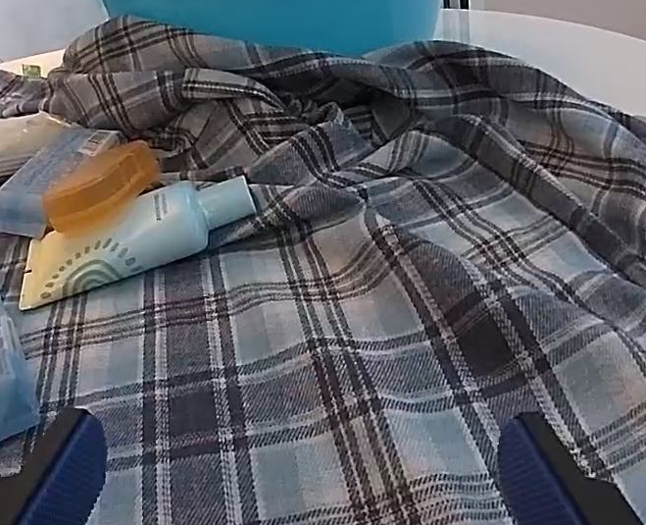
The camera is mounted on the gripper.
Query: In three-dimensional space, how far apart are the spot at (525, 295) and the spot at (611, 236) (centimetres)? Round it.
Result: My estimate is 7 cm.
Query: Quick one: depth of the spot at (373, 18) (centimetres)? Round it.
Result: That's 33 cm.
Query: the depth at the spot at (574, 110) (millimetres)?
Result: About 277 mm from the camera.
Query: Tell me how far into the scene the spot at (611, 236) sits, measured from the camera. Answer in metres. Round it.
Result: The depth is 0.24 m.
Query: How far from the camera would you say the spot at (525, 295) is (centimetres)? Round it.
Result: It's 20 cm away.
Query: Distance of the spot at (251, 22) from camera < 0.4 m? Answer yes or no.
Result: yes
